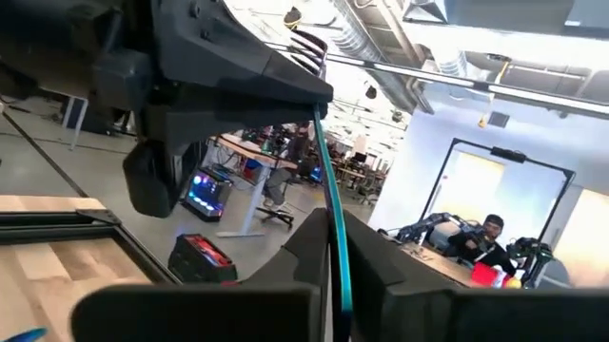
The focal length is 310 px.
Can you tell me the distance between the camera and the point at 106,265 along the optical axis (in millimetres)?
488

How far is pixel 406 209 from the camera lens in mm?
4529

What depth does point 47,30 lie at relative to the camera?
12.5cm

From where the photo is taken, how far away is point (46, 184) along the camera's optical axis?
2.719 meters

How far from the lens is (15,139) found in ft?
11.360

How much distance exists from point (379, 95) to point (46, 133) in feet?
15.468

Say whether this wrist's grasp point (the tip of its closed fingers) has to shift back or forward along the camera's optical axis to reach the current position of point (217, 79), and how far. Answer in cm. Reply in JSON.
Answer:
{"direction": "forward", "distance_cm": 2.5}

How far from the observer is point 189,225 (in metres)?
3.191

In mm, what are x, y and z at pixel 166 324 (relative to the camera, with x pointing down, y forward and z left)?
(18, 35, 16)

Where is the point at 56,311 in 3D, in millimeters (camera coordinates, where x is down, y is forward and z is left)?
(171, 371, 296)

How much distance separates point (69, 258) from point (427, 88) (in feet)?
15.855

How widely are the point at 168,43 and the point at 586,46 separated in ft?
10.399

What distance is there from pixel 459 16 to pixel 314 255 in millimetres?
3137

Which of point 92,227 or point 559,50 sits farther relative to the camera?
point 559,50

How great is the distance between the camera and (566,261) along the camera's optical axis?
155.95 inches

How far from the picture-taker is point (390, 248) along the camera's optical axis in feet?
0.246

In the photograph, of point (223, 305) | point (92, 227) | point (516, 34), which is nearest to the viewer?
point (223, 305)

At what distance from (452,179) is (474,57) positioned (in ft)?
4.560

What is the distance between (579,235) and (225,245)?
437.5 centimetres

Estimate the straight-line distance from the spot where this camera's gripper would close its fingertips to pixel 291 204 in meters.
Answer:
5.007

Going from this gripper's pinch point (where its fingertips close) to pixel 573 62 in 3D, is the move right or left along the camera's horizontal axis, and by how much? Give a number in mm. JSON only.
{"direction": "right", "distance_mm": 2251}

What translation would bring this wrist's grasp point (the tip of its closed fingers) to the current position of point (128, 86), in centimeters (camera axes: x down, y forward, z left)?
(-5.3, 1.9, 8.3)

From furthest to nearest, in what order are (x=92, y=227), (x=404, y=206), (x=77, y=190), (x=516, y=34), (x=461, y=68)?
(x=404, y=206) > (x=461, y=68) > (x=77, y=190) > (x=516, y=34) > (x=92, y=227)

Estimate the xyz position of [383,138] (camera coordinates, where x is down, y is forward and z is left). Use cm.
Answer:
(-49.9, 489.9, -128.9)

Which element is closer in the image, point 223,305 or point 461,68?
point 223,305

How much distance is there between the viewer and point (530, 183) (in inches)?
125.30
